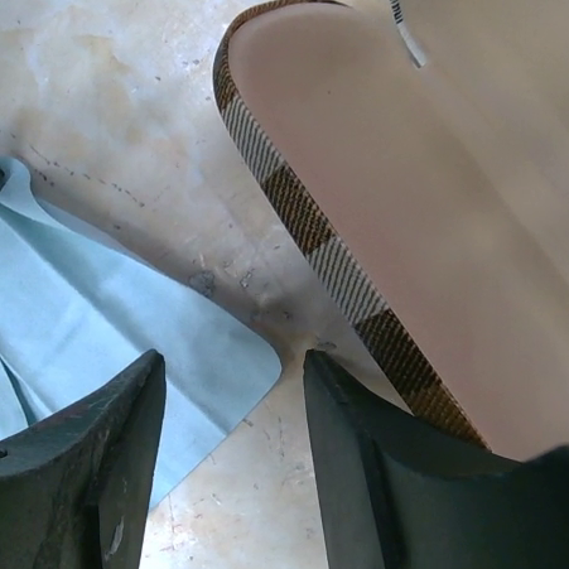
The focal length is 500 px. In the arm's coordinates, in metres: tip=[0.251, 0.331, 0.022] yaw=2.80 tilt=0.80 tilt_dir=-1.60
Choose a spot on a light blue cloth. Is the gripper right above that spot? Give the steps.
Light blue cloth: at (38, 309)
Spot straight below the gripper: (246, 353)
Error right in the image: about -0.081 m
Error up in the image: about 0.009 m
Image right, in the arm's axes = (cos(yaw), sin(yaw)) = (cos(2.80), sin(2.80)) = (-0.942, 0.335)
Image up, in the arm's axes = (-sin(yaw), cos(yaw)) = (-0.335, -0.942)
Move = error right * image right + error up * image up = -0.081 * (-0.942, 0.335) + 0.009 * (-0.335, -0.942) = (0.073, -0.036) m
Target = tip + move = (0.251, 0.331) + (0.073, -0.036) = (0.324, 0.295) m
Distance to move = sqrt(0.073^2 + (-0.036)^2) = 0.081 m
Lined up (within 0.02 m)? 0.081 >= 0.02, so no
